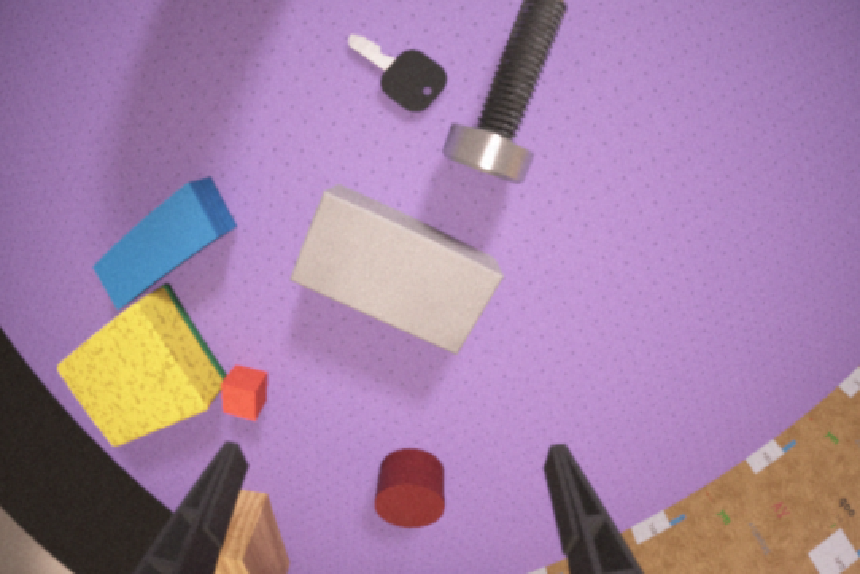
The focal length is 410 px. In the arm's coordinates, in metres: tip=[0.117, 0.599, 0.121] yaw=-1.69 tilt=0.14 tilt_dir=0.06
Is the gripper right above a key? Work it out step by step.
Key: at (404, 75)
Going straight down, the gripper lands at: (409, 319)
Offset right in the image ≈ -0.002 m
Offset up in the image ≈ 0.111 m
Image right, in the arm's axes = (cos(yaw), sin(yaw)) = (cos(-1.69), sin(-1.69)) = (-0.119, -0.993)
Image up, in the arm's axes = (-sin(yaw), cos(yaw)) = (0.993, -0.119)
Move = offset right * image right + offset up * image up = -0.002 * (-0.119, -0.993) + 0.111 * (0.993, -0.119) = (0.110, -0.011) m
New position = tip + move = (0.117, 0.599) + (0.110, -0.011) = (0.227, 0.588) m
Length of the move = sqrt(0.110^2 + (-0.011)^2) = 0.111 m
Lined up (within 0.02 m)? 0.111 >= 0.02, so no
